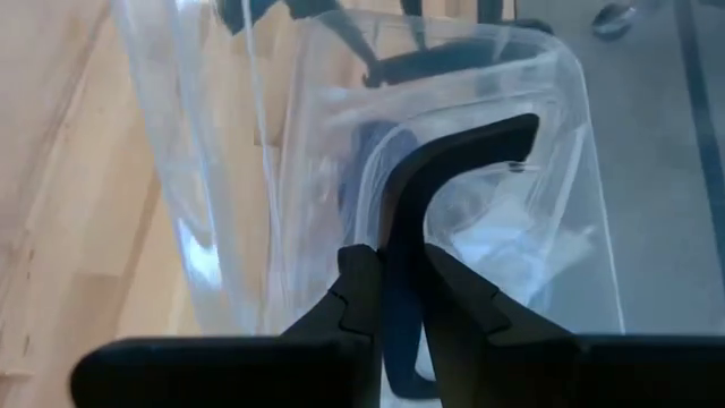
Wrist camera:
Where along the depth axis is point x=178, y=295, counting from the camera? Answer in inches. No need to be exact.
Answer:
Approximately 13 inches
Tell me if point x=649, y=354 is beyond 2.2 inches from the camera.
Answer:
No
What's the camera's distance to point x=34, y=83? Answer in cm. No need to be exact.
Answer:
Approximately 36 centimeters
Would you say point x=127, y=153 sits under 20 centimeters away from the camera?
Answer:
No
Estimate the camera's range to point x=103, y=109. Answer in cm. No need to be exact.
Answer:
Approximately 36 centimeters
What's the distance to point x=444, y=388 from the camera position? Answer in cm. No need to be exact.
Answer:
Approximately 8 centimeters
